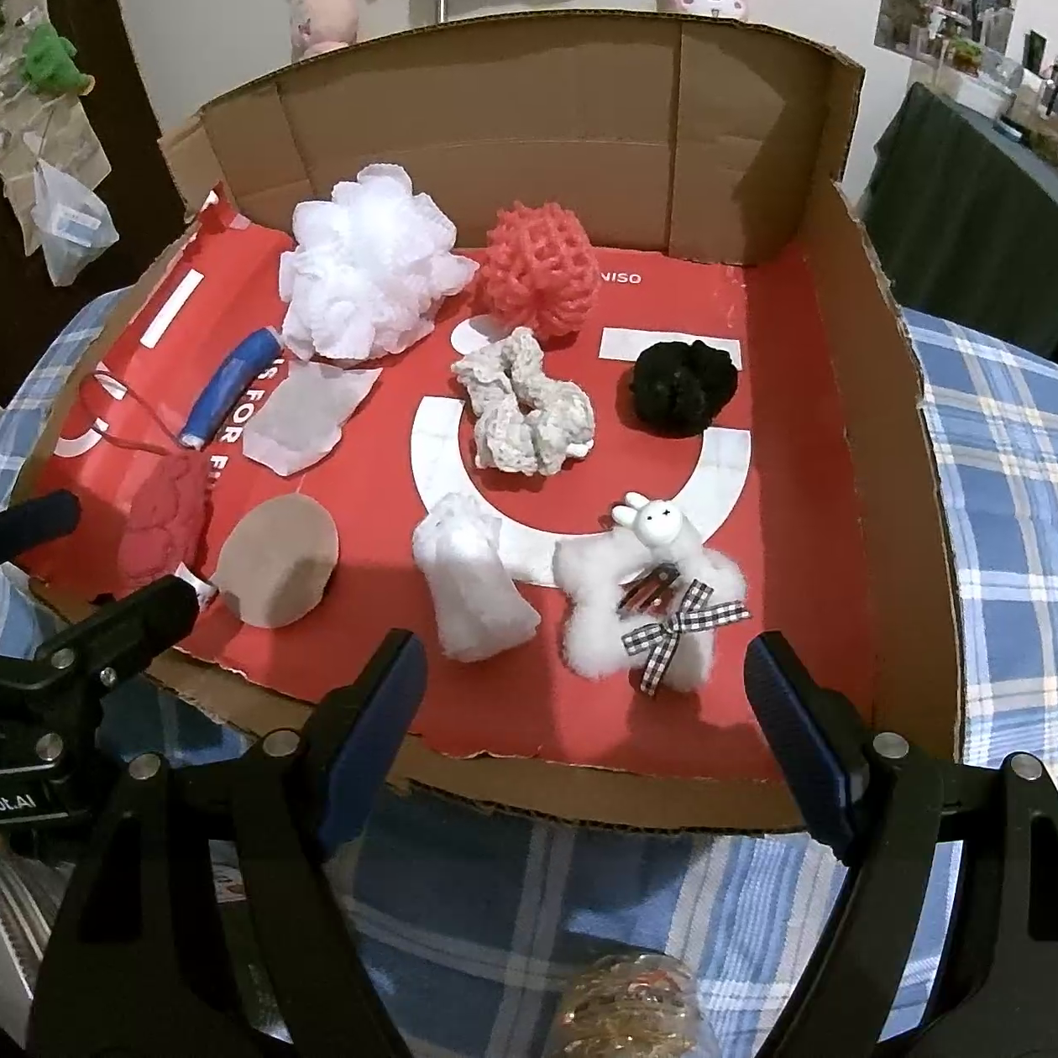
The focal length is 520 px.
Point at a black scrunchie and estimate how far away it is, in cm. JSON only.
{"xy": [681, 381], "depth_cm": 18.3}
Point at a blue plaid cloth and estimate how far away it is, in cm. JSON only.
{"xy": [471, 912], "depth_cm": 12.0}
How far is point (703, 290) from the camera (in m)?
0.250
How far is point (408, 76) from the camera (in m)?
0.183
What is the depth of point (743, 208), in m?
0.227
